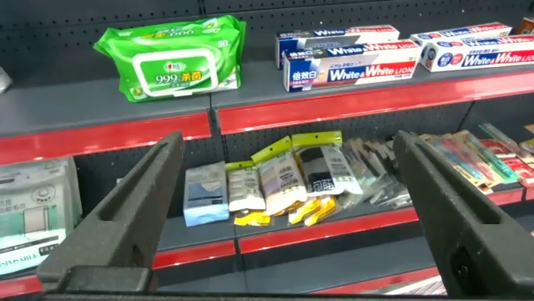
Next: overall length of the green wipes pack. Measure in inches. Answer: Around 7.1 in long.
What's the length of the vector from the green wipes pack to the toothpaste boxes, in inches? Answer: It comes to 10.6 in.
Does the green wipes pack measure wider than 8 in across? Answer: No
